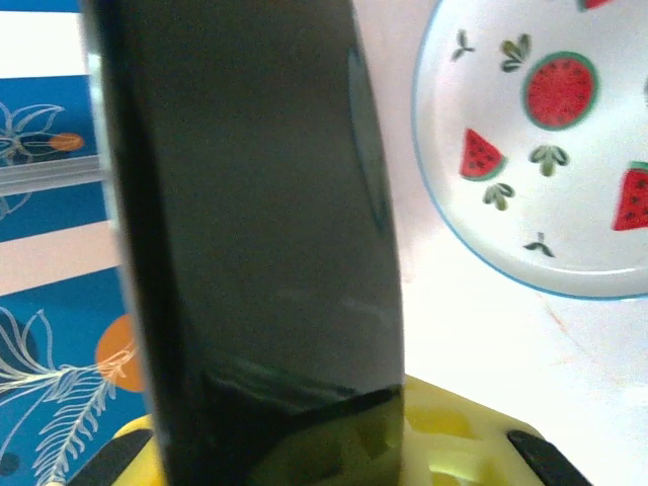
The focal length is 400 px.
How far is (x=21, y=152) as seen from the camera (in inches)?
30.83

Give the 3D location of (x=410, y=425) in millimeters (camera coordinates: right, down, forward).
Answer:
(15, 32, 69)

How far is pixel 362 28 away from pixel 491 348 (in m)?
0.28

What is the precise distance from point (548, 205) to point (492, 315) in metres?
0.10

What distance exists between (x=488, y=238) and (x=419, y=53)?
0.14 metres

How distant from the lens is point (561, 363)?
259 millimetres

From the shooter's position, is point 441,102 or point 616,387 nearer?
point 616,387

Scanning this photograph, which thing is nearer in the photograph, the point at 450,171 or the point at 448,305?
the point at 450,171

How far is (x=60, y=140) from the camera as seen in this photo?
0.79 metres

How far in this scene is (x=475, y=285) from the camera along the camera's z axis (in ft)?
1.00

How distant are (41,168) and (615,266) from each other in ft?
3.24

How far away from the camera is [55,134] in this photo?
0.77m

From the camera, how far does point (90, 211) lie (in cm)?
86.8

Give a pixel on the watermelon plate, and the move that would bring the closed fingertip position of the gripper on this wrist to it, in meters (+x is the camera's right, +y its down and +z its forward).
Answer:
(547, 152), offset (0.130, -0.086, 0.136)

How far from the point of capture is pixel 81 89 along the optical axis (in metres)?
0.70

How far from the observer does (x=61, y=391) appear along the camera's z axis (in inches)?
29.19

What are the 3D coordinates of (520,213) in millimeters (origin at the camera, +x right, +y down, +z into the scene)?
(128, -19, 255)

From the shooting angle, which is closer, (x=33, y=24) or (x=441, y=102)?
(x=441, y=102)
